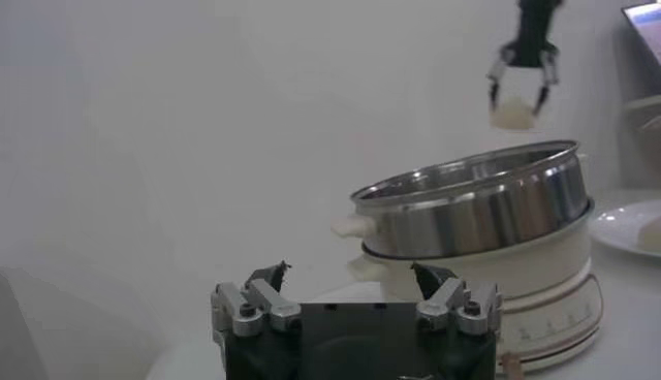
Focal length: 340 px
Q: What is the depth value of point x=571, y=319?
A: 32.4 cm
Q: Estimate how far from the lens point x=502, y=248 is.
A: 31.4 cm
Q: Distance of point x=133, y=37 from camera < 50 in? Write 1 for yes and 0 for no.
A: 1
